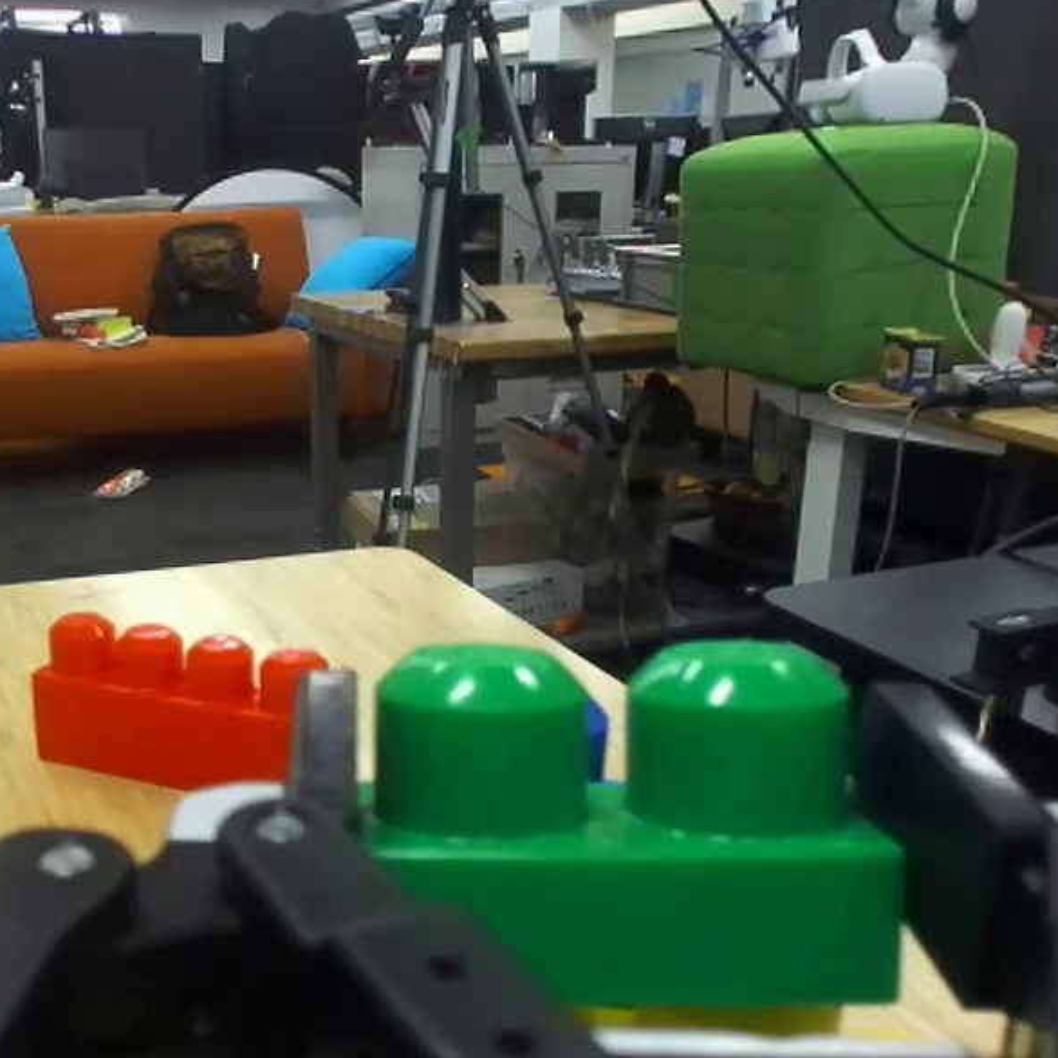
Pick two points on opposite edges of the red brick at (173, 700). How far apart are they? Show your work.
Real size ≈ 5.8 cm
Edge pixels: (160, 785), (183, 641)
Size in pixels = sqrt((183 - 160)^2 + (785 - 641)^2) = 146 px
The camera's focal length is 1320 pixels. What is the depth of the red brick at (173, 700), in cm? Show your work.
Depth = focal length * real size / size in pixels = 1320 * 5.8 / 146 = 52.4 cm
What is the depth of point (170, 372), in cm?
441.9
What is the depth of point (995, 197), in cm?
201.4
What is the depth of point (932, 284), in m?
2.02
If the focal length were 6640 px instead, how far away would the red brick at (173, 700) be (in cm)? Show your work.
Depth = focal length * real size / size in pixels = 6640 * 5.8 / 146 = 263.8 cm
